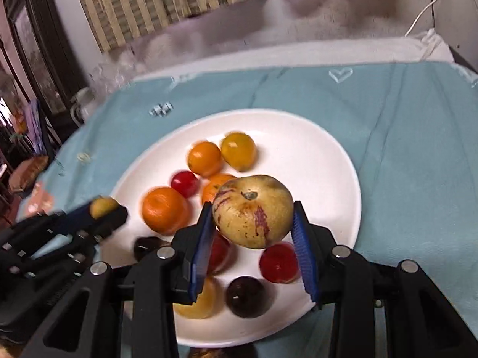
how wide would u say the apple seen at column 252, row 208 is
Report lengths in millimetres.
Close to 37 millimetres.

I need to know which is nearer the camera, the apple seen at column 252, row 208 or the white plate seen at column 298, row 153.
The apple is in front.

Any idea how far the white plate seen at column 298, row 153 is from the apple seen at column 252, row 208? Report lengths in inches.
approx 5.8 inches

